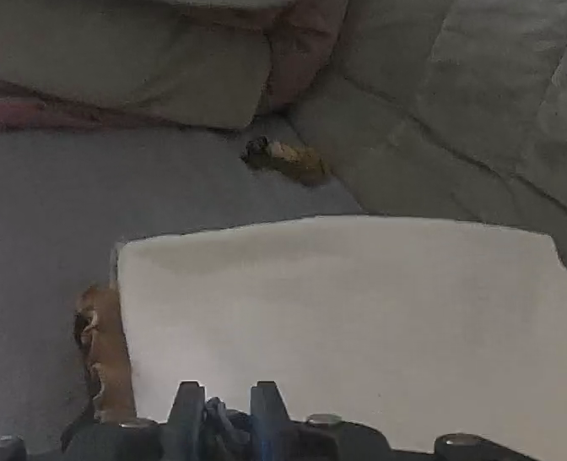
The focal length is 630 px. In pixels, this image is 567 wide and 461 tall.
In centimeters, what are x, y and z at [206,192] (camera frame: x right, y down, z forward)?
(-6.3, -3.1, 50.8)

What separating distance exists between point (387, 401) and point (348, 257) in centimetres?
7.6

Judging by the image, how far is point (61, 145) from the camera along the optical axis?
1.744 feet

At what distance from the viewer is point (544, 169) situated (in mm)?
396

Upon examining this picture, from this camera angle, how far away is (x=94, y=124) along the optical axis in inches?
22.75

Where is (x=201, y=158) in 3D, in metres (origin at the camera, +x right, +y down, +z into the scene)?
(-0.075, -0.066, 0.567)

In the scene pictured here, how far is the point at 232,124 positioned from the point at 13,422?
0.423m

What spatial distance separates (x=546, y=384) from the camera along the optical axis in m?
0.236

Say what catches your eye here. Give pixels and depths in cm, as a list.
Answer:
- small brown scrap (288, 161): 57.0 cm

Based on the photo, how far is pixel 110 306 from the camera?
0.252 meters

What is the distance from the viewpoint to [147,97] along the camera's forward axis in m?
0.592

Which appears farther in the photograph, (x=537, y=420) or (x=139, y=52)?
(x=139, y=52)

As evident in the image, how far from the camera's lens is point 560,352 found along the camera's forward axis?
0.830 feet

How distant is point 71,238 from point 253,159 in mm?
218

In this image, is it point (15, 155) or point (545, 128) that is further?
point (15, 155)

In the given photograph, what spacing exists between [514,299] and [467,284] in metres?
0.025

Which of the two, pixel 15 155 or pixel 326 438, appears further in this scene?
pixel 15 155

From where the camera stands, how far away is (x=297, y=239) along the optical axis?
27.6 cm
